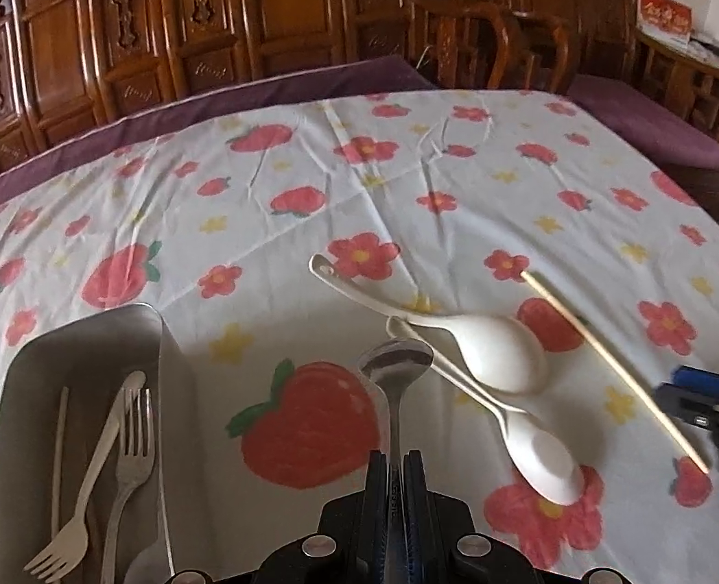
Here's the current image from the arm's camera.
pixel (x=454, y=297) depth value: 11 inches
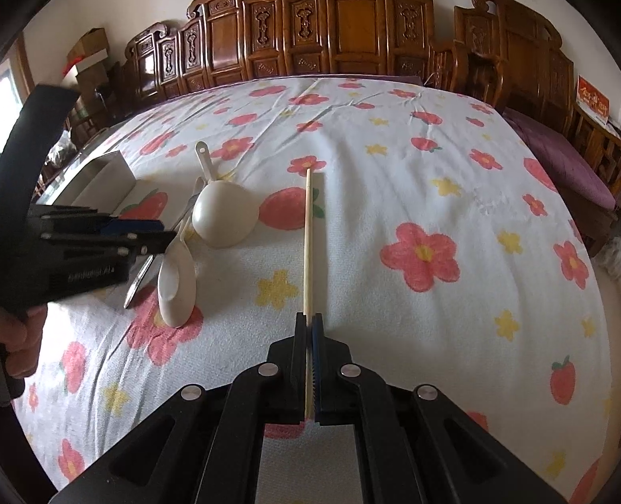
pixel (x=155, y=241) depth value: 6 inches
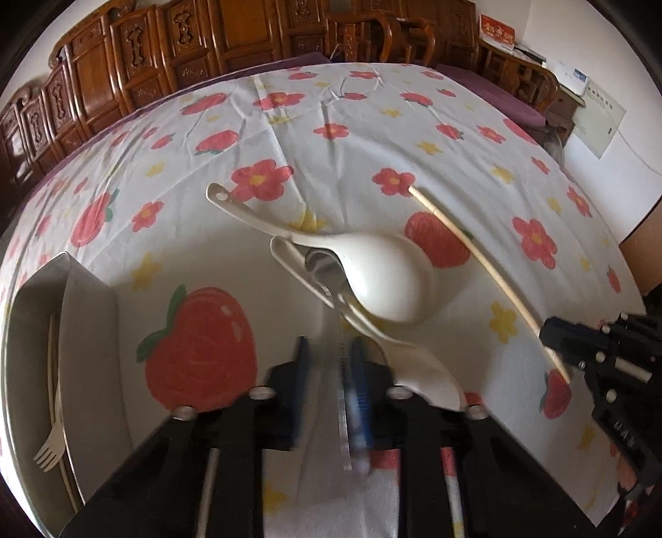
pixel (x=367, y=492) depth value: 4 inches
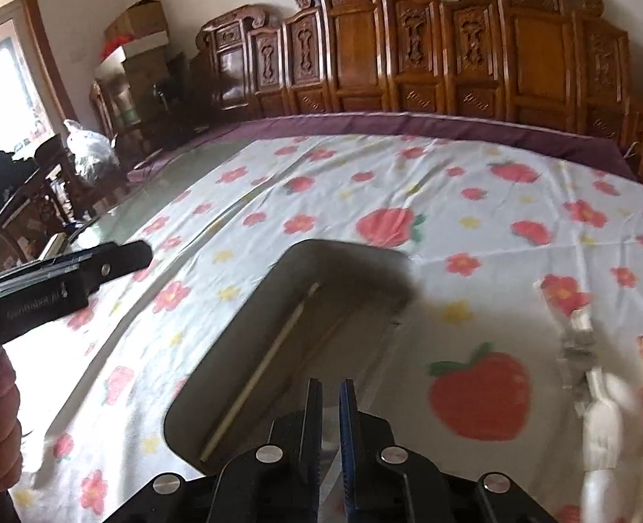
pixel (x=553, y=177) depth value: 16 inches
